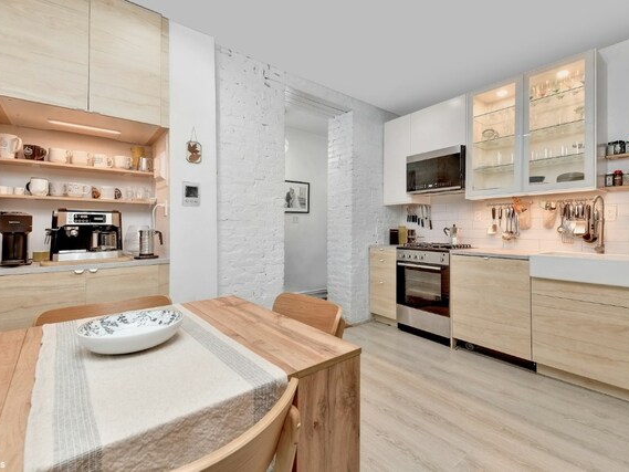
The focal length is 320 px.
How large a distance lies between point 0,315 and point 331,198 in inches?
117

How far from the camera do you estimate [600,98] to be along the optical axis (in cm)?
236

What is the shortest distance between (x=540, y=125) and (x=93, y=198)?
3684mm

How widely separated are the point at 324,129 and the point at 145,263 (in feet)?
11.5

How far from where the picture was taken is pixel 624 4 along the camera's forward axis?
200 cm

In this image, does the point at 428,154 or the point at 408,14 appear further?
the point at 428,154

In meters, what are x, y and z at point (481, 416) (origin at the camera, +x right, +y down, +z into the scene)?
(0.99, 1.07, 1.85)

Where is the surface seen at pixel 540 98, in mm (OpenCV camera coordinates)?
(1921, -1167, 2627)

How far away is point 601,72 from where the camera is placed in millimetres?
2351

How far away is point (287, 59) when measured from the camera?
2863 mm

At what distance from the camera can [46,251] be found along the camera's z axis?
229 cm

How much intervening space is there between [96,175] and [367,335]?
2850 millimetres

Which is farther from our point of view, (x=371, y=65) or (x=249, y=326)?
(x=371, y=65)

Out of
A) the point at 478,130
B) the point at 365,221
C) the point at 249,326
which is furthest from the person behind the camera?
the point at 365,221

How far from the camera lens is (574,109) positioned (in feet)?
8.07

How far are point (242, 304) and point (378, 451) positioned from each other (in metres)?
1.03

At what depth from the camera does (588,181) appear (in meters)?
2.28

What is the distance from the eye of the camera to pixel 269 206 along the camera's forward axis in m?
2.93

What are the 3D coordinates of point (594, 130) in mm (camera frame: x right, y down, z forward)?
(2064, -774, 2262)

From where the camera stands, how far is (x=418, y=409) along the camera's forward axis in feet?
6.36

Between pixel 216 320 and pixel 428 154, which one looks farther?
pixel 428 154

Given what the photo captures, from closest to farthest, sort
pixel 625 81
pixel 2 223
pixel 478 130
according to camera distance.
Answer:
pixel 2 223, pixel 625 81, pixel 478 130

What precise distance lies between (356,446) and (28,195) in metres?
2.57
